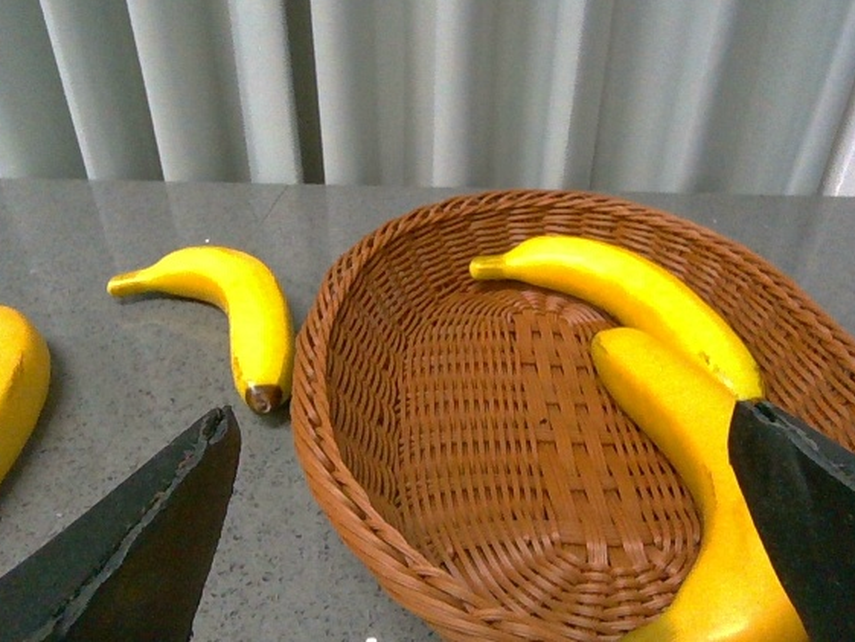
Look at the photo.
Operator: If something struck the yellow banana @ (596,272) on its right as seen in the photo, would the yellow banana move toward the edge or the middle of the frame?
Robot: the middle
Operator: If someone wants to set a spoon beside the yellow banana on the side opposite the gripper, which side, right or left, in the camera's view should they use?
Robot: right
